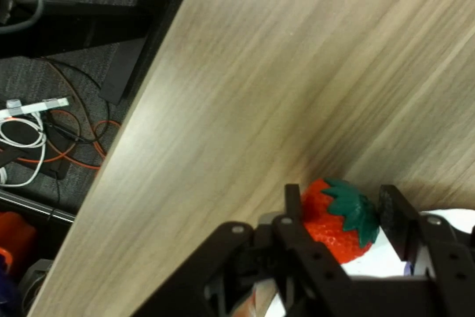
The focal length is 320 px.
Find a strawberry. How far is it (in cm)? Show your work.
Position in the image: (340, 223)
Edges: (307, 188), (370, 246)
Span in pixels = sqrt((370 - 307)^2 + (246 - 188)^2) = 86 px
True span: about 4.2 cm
Distance from the camera = focal length * true span / span in pixels = 320 * 4.2 / 86 = 15.6 cm
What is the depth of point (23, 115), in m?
1.210
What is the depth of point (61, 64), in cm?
116.5
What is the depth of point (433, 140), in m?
0.192
